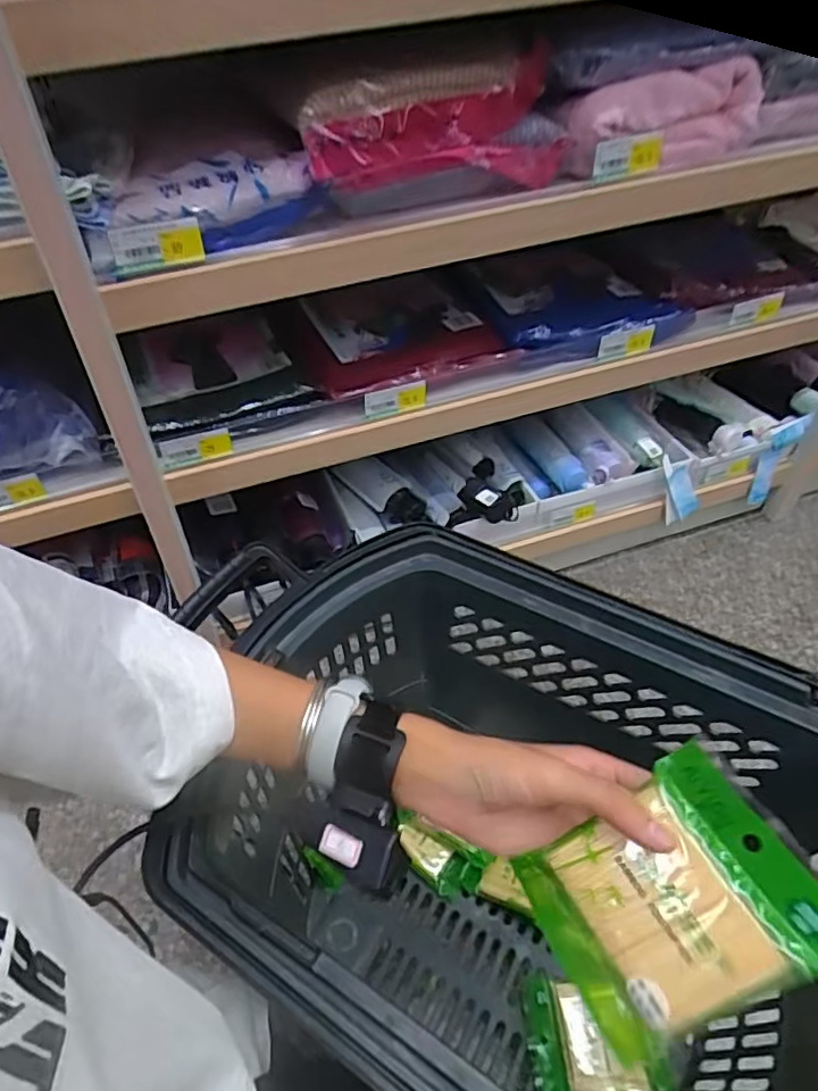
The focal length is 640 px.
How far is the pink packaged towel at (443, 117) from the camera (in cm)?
59.0
